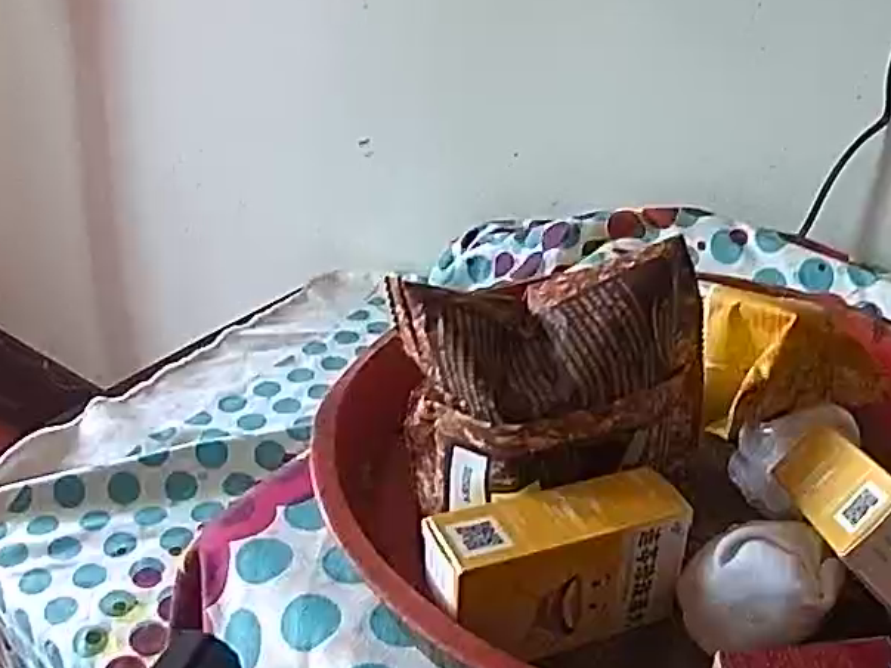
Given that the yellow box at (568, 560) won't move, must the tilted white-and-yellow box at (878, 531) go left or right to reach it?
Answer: Left.
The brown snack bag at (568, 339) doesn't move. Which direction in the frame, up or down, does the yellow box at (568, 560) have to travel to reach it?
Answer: Up.
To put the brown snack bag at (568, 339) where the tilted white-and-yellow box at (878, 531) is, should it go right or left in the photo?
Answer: Right.
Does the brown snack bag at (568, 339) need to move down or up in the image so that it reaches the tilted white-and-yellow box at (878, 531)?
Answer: Down.
